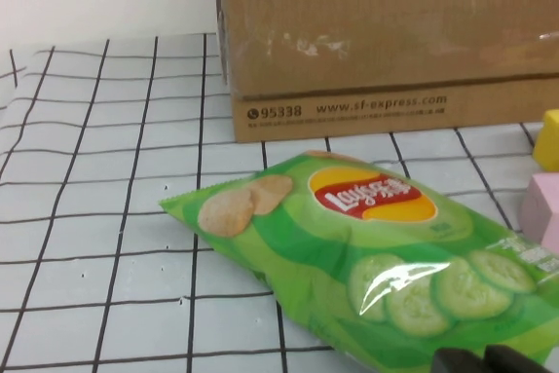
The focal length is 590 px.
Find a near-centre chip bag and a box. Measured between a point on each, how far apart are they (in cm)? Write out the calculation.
Near-centre chip bag: pixel (393, 272), depth ~ 24.6 cm
Box: pixel (332, 67), depth ~ 42.1 cm
Offset in the image plane ~ 13.7 cm
Depth offset = 42.1 - 24.6 = 17.5 cm
Distance = sqrt(offset in the image plane**2 + depth offset**2) = sqrt(13.7**2 + 17.5**2) = 22.2 cm
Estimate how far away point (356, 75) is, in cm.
42.6
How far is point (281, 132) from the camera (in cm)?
46.1
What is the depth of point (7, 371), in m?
0.310
